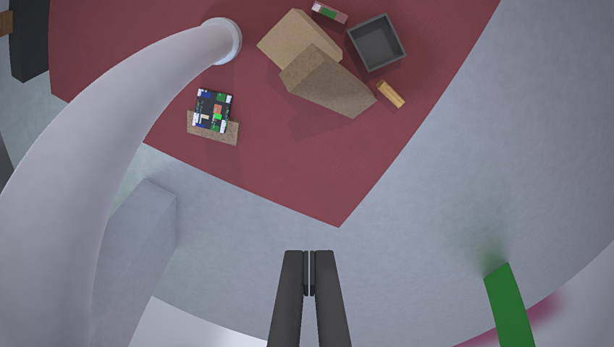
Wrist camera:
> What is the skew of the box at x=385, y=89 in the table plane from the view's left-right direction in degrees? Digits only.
37
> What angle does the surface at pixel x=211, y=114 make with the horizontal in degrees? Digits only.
17
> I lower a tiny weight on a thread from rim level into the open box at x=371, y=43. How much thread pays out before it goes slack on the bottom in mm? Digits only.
26
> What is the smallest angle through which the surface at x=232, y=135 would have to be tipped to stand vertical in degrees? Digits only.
90
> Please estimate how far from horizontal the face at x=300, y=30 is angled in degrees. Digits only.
0
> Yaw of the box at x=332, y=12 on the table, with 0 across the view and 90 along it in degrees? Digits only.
25
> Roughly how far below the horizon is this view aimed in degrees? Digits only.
53
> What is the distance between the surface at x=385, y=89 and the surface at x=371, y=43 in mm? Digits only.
84
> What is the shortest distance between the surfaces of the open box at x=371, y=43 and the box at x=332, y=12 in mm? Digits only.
10
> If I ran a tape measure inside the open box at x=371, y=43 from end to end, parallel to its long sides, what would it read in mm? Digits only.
71
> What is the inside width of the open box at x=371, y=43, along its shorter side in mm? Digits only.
63
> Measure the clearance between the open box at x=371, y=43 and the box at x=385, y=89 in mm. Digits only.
28
